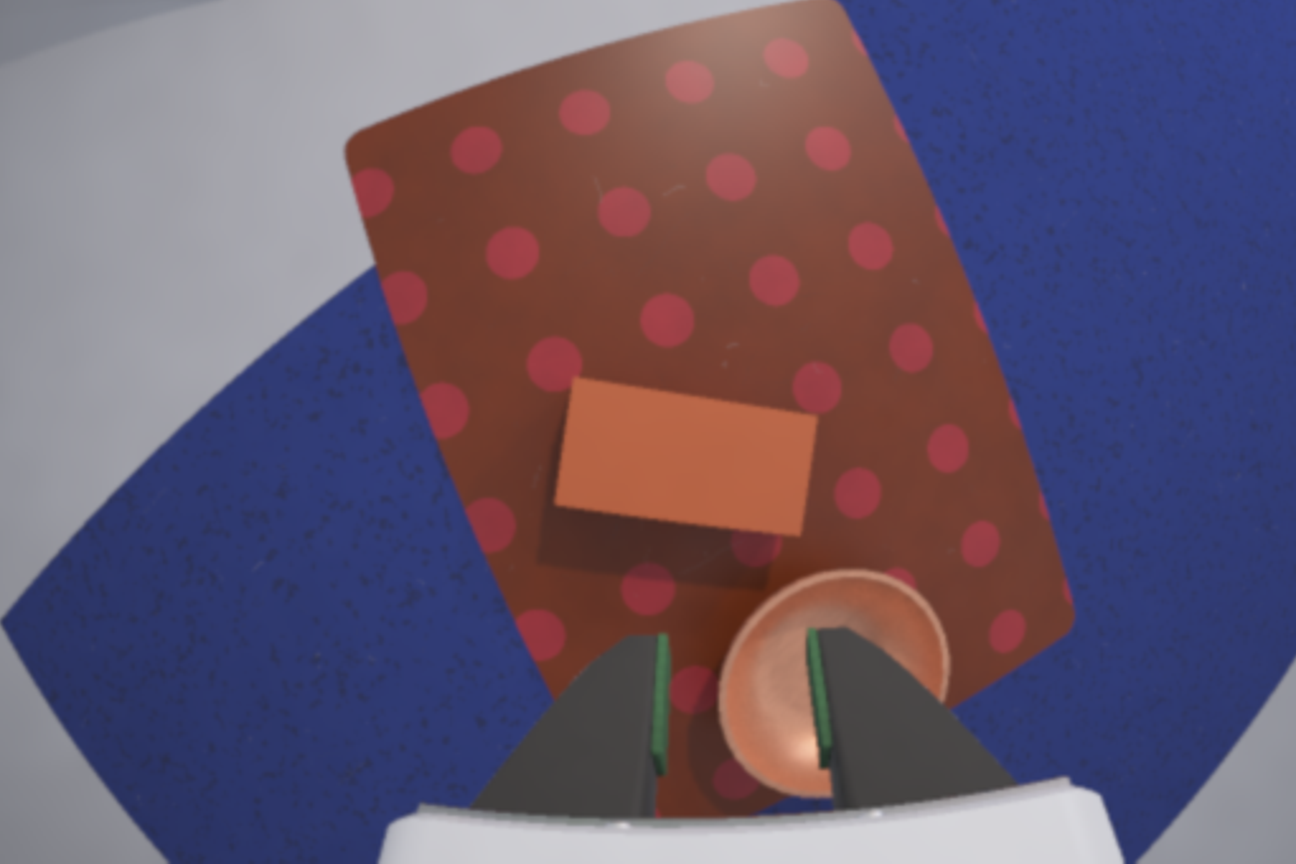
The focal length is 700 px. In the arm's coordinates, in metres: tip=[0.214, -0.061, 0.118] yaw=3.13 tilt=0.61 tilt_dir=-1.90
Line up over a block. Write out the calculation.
Block: at (684, 458)
Spot straight below the gripper: (643, 525)
Error right in the image ≈ 0.016 m
Error up in the image ≈ 0.030 m
Image right, in the arm's axes = (cos(yaw), sin(yaw)) = (cos(3.13), sin(3.13)) = (-1.000, 0.012)
Image up, in the arm's axes = (-sin(yaw), cos(yaw)) = (-0.012, -1.000)
Move = error right × image right + error up × image up = 0.016 × (-1.000, 0.012) + 0.030 × (-0.012, -1.000) = (-0.016, -0.030) m
New position = tip + move = (0.214, -0.061) + (-0.016, -0.030) = (0.198, -0.091) m
Distance to move = √((-0.016)² + (-0.030)²) = 0.034 m
Lined up already (within 0.02 m)? 0.034 ≥ 0.02, so no
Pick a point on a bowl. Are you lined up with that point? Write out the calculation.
Bowl: at (778, 674)
Spot straight below the gripper: (643, 525)
Error right in the image ≈ 0.060 m
Error up in the image ≈ -0.076 m
Image right, in the arm's axes = (cos(yaw), sin(yaw)) = (cos(3.13), sin(3.13)) = (-1.000, 0.012)
Image up, in the arm's axes = (-sin(yaw), cos(yaw)) = (-0.012, -1.000)
Move = error right × image right + error up × image up = 0.060 × (-1.000, 0.012) + (-0.076) × (-0.012, -1.000) = (-0.059, 0.077) m
New position = tip + move = (0.214, -0.061) + (-0.059, 0.077) = (0.155, 0.016) m
Distance to move = √((-0.059)² + 0.077²) = 0.097 m
Lined up (within 0.02 m)? 0.097 ≥ 0.02, so no
